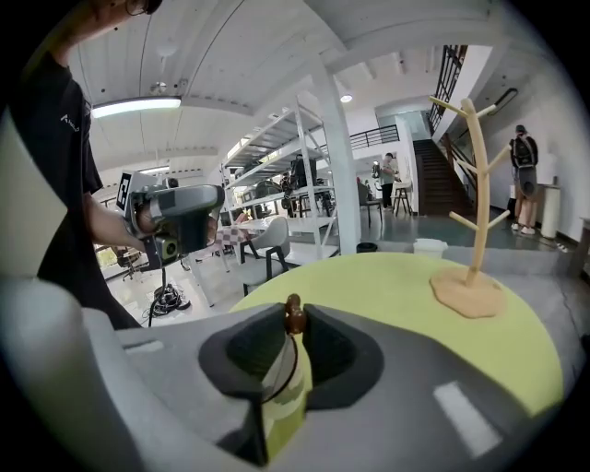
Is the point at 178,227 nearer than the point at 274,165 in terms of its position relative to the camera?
Yes

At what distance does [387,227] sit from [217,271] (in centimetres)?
333.4

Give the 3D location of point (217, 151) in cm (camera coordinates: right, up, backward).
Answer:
(-244.5, 259.7, -361.0)

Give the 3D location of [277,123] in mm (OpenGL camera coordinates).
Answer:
(-213, 1332, -1386)

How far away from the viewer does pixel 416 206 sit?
2602mm

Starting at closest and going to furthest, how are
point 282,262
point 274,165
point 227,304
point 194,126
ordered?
point 282,262 < point 227,304 < point 274,165 < point 194,126

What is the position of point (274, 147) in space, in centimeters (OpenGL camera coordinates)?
(-37.5, 151.4, -217.3)

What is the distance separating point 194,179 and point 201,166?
2.164 feet

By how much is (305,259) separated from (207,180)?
570.9 cm

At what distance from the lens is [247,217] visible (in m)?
3.605

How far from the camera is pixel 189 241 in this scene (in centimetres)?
18.7

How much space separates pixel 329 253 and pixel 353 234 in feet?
1.350

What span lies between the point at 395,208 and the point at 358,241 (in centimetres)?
269.2

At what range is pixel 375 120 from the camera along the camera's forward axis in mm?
5115

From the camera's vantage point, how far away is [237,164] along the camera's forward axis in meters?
2.546

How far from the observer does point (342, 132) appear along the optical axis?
4.635 feet

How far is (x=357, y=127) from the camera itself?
18.877ft

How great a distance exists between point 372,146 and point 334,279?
26.298 ft

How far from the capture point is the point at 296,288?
0.365 metres

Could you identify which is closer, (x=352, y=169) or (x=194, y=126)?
(x=352, y=169)

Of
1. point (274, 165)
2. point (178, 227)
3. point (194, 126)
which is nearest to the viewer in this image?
point (178, 227)

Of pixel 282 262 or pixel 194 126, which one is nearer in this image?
pixel 282 262

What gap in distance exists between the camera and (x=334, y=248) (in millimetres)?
2013
